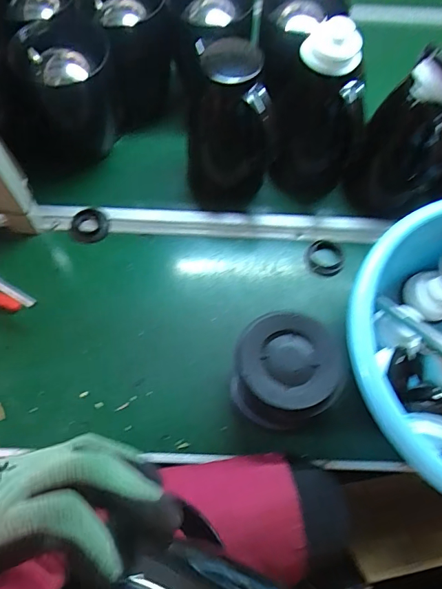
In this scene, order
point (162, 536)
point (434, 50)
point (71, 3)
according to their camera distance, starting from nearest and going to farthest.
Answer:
point (162, 536) → point (434, 50) → point (71, 3)

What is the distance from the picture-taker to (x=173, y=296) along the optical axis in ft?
2.10

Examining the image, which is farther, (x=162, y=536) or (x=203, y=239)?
(x=203, y=239)

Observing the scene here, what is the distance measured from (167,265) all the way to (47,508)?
0.47 m

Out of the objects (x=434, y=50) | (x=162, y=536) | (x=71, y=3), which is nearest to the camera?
(x=162, y=536)

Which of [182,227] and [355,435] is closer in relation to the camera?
[355,435]

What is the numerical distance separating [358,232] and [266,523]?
17.68 inches

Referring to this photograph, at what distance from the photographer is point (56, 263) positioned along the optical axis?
64.9 cm

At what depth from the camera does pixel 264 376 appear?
476mm

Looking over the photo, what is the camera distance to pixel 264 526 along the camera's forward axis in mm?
426

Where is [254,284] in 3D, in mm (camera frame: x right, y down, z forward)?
(51, -15, 654)

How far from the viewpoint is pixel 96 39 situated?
63.9cm

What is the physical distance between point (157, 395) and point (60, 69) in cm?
46.6

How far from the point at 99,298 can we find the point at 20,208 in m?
0.17

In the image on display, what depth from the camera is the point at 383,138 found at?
61.5cm

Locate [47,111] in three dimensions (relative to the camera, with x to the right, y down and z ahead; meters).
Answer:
(-0.246, -0.260, 0.612)

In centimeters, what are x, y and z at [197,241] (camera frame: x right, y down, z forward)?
(-3.6, -8.3, 68.1)

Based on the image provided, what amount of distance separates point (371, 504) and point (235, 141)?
599 mm

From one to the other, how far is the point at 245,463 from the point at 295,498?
67 millimetres

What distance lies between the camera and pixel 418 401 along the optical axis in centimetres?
51.6

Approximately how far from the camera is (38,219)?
67.5cm

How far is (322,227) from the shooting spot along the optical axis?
0.69 meters

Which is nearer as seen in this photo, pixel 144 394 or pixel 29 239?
pixel 144 394
